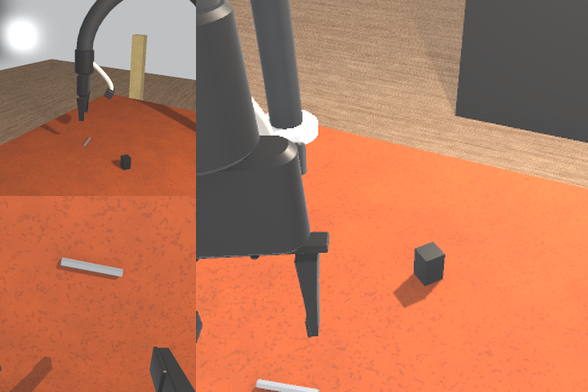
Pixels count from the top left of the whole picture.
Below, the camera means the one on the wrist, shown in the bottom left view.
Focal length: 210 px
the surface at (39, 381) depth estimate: 23.4 centimeters.
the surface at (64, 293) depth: 18.1 centimeters.
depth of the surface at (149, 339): 21.1 centimeters.
